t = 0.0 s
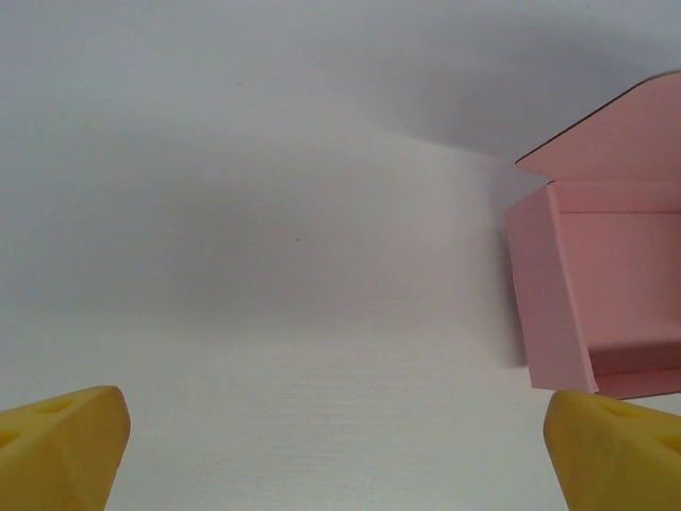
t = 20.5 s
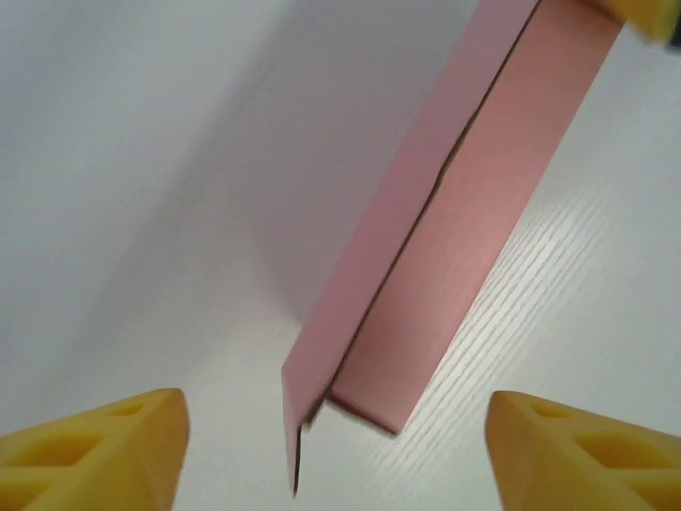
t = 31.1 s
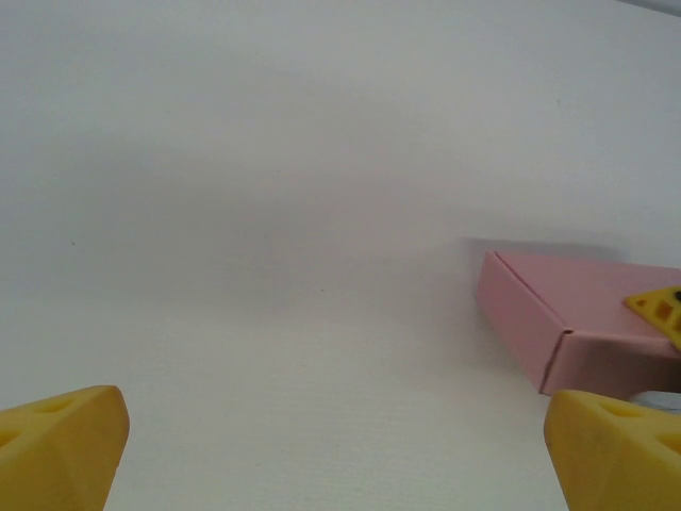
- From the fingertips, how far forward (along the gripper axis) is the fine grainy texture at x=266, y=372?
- I'd say 133 mm.
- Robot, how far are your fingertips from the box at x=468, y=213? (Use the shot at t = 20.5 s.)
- The fingertips are 68 mm from the box at x=468, y=213.
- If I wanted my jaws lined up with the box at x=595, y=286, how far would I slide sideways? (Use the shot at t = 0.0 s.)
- Approximately 155 mm to the right.
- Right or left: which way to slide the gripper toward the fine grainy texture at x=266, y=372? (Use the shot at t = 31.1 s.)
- Easy: left.
